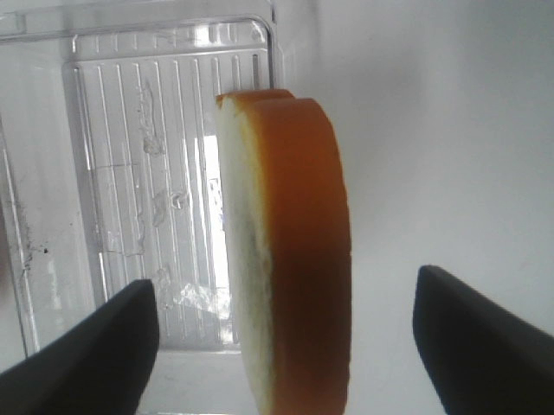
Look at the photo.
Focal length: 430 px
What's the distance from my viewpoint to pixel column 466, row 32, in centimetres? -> 20.7 cm
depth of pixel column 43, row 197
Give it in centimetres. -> 25.7 cm
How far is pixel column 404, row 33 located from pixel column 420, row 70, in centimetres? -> 1.9 cm
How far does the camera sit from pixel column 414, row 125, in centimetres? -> 21.8 cm
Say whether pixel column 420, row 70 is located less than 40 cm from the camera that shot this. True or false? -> true
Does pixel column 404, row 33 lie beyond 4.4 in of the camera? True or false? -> true
